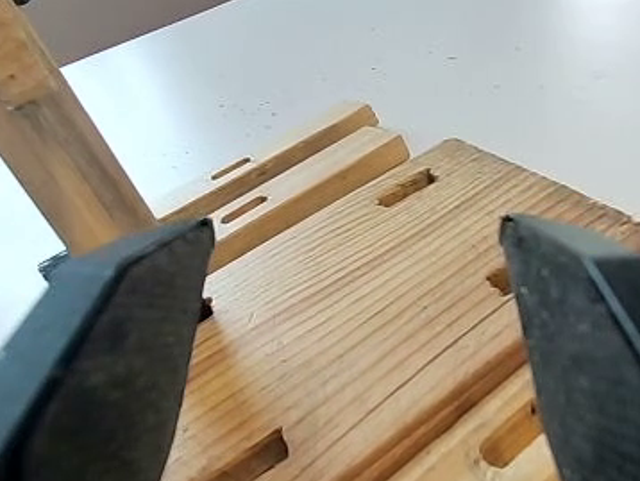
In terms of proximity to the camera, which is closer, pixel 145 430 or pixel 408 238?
pixel 145 430

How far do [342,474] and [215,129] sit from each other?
371mm

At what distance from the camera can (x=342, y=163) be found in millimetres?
307

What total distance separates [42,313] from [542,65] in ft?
1.28

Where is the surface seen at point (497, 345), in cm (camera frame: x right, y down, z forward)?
(5.8, 3.4, 17.5)

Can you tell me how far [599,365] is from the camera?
6.4 cm

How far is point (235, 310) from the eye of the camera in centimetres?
22.9

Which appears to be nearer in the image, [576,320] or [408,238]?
[576,320]

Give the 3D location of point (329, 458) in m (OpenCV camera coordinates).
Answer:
(0.003, 0.063, 0.163)

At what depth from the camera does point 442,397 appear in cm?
16.6

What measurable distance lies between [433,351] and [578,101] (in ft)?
0.77

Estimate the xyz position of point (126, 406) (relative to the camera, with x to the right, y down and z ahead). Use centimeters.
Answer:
(-2.4, 2.1, 7.4)

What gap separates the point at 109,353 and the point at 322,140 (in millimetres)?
291

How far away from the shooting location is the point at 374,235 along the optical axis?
0.790 feet

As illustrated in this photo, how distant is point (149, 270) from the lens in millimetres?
81

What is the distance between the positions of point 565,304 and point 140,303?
0.06 metres

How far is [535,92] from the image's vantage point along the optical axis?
35.5 centimetres

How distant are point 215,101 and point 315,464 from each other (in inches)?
16.76

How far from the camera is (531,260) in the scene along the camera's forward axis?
8.5 cm

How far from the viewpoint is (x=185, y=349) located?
0.09 m
